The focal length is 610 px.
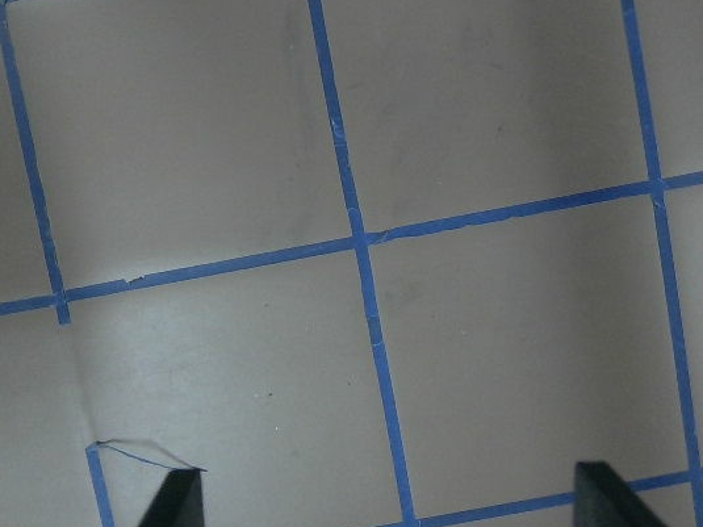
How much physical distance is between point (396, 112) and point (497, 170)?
9.2 cm

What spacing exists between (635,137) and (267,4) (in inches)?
12.06

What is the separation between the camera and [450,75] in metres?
0.479

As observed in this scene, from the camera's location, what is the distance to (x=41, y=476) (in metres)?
0.501

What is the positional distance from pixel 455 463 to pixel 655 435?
0.541ft

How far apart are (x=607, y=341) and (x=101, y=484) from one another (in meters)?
0.430

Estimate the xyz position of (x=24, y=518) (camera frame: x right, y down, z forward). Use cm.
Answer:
(-27.3, 21.3, 50.4)

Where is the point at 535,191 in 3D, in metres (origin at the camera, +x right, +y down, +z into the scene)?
(0.146, -0.057, 0.487)

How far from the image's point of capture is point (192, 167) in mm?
482

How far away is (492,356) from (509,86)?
216 mm

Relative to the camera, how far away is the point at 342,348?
1.628ft

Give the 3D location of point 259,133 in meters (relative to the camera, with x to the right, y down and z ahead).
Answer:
(-0.073, -0.103, 0.480)

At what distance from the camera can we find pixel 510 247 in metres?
0.491

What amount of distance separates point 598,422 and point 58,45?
20.73 inches

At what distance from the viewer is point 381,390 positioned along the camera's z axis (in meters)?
0.500

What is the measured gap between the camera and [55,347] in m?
0.492

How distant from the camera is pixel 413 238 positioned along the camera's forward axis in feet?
1.605

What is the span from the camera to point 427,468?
0.505 m
